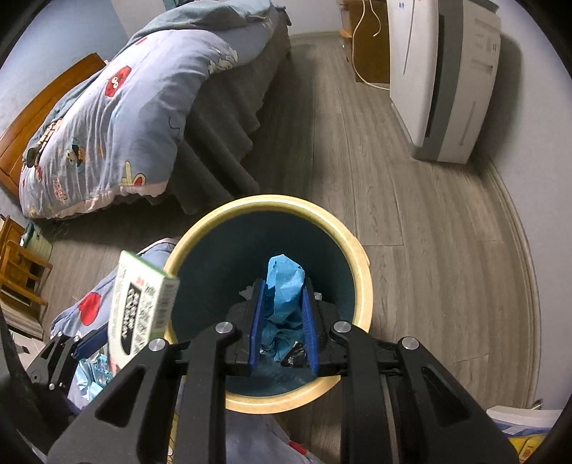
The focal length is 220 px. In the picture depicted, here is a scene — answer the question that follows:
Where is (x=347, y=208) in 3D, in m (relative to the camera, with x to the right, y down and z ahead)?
(0.171, -0.068, 0.563)

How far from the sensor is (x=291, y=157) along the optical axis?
70.7 centimetres

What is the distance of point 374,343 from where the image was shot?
6.6 centimetres

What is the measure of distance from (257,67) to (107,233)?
939 millimetres

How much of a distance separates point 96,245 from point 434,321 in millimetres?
1261

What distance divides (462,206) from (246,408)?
0.69 metres

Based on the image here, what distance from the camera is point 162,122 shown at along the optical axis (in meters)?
0.24

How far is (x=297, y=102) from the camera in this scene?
90.5 centimetres

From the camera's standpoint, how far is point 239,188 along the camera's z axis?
49.2 cm

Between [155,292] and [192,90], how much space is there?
0.28 metres

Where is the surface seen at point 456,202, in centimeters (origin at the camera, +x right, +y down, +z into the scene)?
(50.5, -9.2, 49.1)

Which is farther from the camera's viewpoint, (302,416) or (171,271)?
(302,416)

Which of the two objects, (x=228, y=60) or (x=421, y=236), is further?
(x=421, y=236)

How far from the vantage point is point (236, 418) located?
20.1 cm

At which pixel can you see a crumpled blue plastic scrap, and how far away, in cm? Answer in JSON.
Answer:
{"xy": [284, 289], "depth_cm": 11.3}

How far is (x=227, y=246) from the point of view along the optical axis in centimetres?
32.5

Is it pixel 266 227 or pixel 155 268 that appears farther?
pixel 266 227

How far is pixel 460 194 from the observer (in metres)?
0.50
